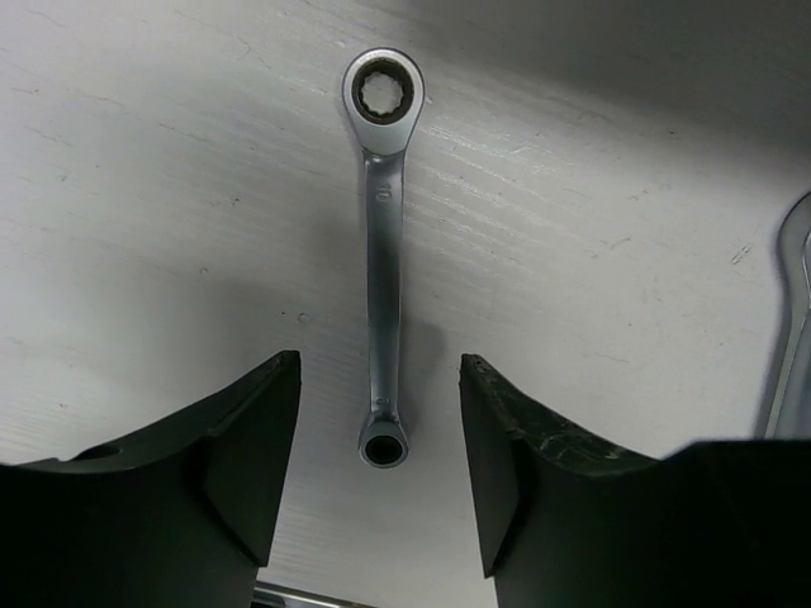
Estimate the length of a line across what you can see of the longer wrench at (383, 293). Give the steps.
Actual size ~ 13.8 cm
Edges: (383, 48), (383, 468)
Size in pixels = 468 - 48 = 420 px
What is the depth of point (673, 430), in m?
0.188
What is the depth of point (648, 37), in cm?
13.2
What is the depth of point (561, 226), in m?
0.154
